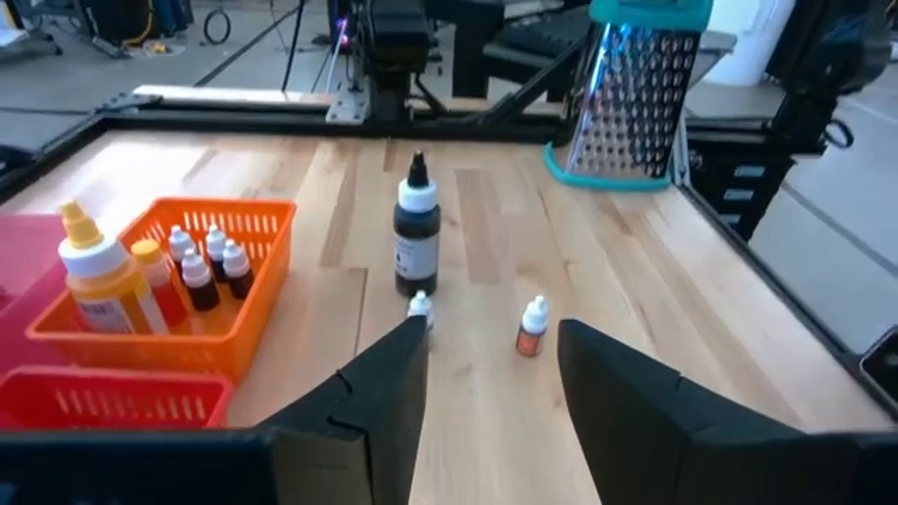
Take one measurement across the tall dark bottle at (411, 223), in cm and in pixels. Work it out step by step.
Real size ≈ 3.4 cm
Edges: (393, 223), (439, 223)
Size in the image = 439 - 393 = 46 px
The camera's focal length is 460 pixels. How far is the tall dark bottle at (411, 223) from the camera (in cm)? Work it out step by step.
Distance = focal length × real size / size in the image = 460 × 3.4 / 46 = 34.0 cm
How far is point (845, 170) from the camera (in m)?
2.288
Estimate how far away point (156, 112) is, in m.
0.612
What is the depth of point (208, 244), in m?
0.347
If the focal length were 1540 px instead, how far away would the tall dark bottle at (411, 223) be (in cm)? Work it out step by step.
Distance = focal length × real size / size in the image = 1540 × 3.4 / 46 = 113.8 cm
